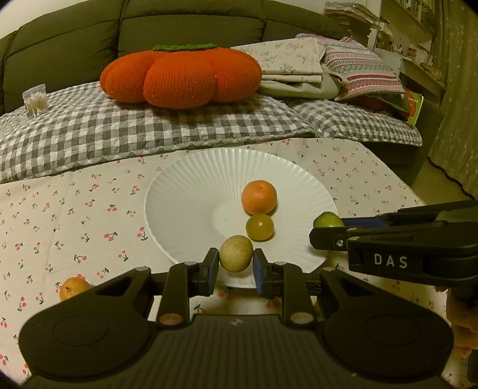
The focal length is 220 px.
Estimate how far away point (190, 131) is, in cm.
36.7
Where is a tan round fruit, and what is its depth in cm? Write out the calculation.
Location: (236, 253)
Endpoints: (236, 235), (236, 273)
Span in the image = 273 - 235 = 38 px
Real span: about 2.6 cm
Depth = focal length * real span / span in the image = 220 * 2.6 / 38 = 15.1 cm
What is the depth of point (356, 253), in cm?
11.1
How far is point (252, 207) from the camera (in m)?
0.251
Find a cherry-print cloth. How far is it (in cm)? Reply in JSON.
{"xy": [75, 215], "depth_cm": 24.0}
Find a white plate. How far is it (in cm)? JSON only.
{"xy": [185, 185], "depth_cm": 26.4}
